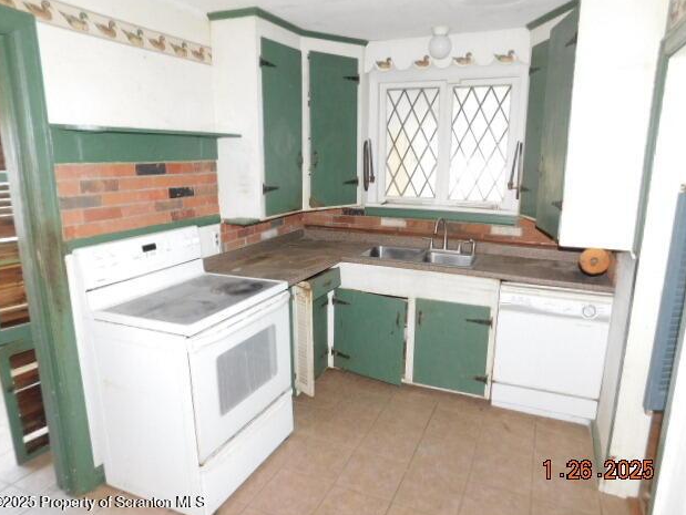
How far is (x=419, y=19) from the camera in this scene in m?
2.78

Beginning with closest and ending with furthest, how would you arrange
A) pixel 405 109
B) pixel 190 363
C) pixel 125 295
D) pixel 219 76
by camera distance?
pixel 190 363 → pixel 125 295 → pixel 219 76 → pixel 405 109

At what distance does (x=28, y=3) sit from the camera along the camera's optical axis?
177cm

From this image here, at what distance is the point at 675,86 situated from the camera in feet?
5.96

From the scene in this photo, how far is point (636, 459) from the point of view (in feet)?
6.95

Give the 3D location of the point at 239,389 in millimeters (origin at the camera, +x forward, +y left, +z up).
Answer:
(2160, 484, -619)

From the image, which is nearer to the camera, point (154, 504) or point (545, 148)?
point (154, 504)

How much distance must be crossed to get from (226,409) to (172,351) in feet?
1.34

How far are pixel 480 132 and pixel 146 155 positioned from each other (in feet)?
7.17

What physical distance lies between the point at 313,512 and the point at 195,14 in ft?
8.68

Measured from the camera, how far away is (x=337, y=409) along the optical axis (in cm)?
288

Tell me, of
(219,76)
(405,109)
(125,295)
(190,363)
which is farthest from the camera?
(405,109)

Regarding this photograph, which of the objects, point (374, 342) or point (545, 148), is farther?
point (374, 342)

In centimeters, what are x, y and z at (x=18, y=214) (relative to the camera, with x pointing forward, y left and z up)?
(190, 134, 18)

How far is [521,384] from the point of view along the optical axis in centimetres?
279

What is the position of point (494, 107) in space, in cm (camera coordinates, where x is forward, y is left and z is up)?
(318, -104, 103)

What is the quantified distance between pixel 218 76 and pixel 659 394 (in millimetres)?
2689

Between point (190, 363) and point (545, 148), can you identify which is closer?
point (190, 363)

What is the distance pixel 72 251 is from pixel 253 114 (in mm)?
1244

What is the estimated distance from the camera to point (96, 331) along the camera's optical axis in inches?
80.3

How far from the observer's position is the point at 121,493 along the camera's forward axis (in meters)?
2.18

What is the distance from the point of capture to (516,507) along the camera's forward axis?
83.0 inches

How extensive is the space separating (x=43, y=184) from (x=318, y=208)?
1.77 meters
